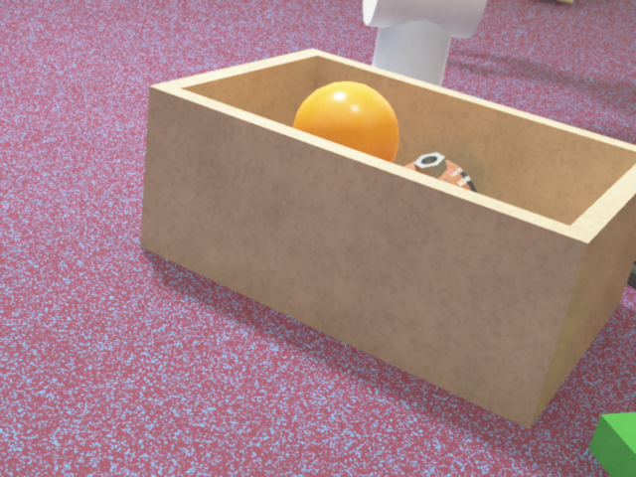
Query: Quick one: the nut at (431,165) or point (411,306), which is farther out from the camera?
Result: That's the nut at (431,165).
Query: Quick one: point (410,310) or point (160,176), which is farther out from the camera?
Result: That's point (160,176).
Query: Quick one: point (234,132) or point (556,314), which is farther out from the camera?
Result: That's point (234,132).
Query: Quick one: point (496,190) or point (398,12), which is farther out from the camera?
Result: That's point (398,12).
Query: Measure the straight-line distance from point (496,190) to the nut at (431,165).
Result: Just about 8.6 cm.
